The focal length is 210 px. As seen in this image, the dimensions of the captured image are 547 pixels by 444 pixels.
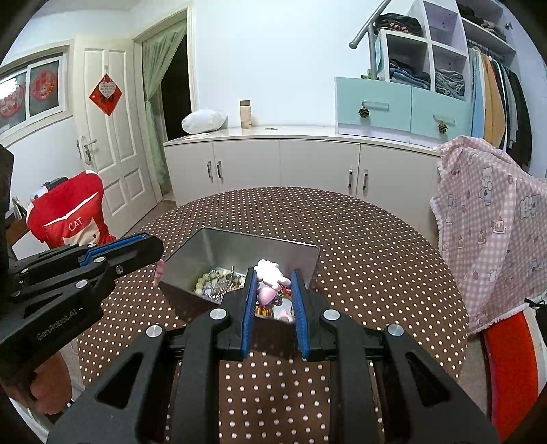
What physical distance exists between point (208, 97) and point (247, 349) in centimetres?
172.7

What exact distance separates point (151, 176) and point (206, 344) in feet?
8.125

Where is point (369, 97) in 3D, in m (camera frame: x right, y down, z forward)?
(0.442, -0.571, 0.768)

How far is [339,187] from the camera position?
948 mm

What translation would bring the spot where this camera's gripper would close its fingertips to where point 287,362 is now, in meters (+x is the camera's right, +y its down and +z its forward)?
(0.012, 0.091, 0.031)

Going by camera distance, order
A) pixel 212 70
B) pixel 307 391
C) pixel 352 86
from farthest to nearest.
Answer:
pixel 212 70 > pixel 352 86 > pixel 307 391

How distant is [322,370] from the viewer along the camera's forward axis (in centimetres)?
15.0

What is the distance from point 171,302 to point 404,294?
0.264 m

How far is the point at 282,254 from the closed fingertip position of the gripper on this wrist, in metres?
0.093

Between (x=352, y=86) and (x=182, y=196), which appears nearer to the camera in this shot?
(x=352, y=86)

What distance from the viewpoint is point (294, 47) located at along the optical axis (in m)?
1.008

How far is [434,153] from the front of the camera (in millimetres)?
702

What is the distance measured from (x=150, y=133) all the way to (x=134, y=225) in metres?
1.026

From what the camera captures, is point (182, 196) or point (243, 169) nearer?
point (243, 169)

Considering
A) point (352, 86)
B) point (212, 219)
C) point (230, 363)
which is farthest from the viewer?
point (352, 86)

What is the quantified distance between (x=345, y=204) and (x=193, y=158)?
1.003 metres

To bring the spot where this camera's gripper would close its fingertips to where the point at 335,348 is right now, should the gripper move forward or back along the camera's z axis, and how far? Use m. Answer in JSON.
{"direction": "back", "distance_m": 0.066}

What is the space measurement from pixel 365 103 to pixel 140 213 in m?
2.193

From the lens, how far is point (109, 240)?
0.803 metres

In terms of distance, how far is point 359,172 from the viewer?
2.889 ft

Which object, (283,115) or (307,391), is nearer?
(307,391)

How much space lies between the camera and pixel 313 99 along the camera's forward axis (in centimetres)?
116.7

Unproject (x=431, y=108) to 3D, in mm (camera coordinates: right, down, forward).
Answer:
(742, -533, 671)

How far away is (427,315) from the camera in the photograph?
0.576ft

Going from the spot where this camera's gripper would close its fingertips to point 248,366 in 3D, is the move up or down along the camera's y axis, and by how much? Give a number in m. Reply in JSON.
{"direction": "down", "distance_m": 0.094}

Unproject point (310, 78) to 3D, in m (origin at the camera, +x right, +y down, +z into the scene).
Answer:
(0.235, -0.911, 1.097)

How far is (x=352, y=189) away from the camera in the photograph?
0.931 metres
